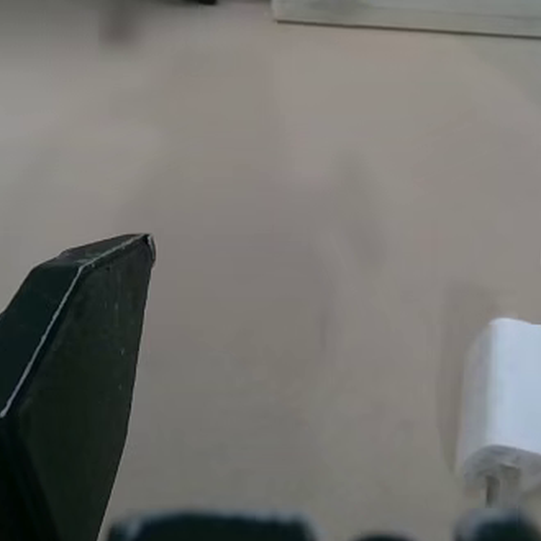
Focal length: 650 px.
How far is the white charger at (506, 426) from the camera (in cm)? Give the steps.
Physical span ≈ 5.8 cm
Edges: (506, 318), (506, 505)
Apparent span = 505 − 318 = 187 px
Distance = focal length × physical span ÷ apparent span = 650 × 5.8 ÷ 187 = 20.2 cm
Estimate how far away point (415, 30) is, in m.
0.36
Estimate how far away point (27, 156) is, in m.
0.26
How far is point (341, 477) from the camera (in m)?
0.20
